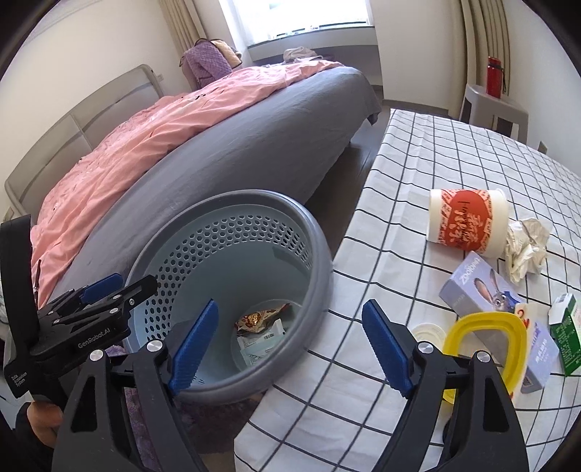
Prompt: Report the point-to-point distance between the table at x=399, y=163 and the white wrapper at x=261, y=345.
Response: 38.0 centimeters

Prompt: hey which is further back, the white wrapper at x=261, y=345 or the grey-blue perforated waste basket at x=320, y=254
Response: the white wrapper

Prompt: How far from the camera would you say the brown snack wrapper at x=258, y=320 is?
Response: 43.3 centimeters

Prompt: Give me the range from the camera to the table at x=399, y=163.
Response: 28.2 centimeters

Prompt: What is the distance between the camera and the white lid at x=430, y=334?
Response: 14.7 centimeters

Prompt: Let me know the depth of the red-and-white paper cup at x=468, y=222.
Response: 14.9 centimeters

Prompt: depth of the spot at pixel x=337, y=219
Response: 90.1 centimeters

